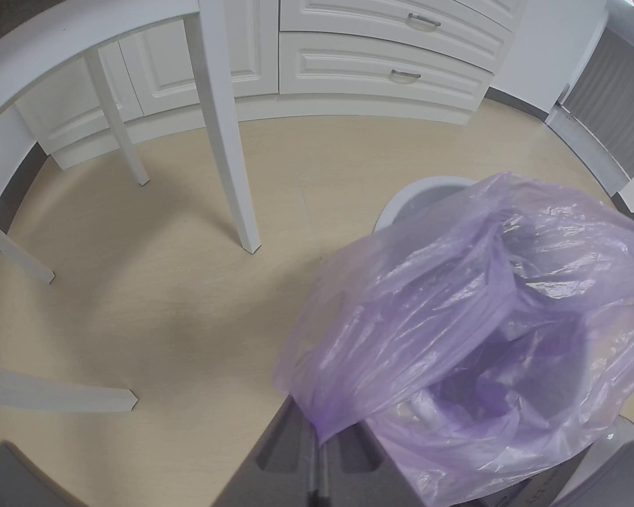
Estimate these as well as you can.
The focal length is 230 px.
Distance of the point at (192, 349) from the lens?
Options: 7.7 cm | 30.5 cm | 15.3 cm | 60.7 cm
30.5 cm
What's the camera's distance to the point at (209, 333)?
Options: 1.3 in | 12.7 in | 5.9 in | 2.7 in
12.7 in
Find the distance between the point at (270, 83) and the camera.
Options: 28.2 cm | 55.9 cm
55.9 cm
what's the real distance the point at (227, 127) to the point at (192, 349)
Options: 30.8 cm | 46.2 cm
30.8 cm
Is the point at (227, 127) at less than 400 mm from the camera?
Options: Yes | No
Yes
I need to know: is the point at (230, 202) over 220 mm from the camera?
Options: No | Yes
Yes
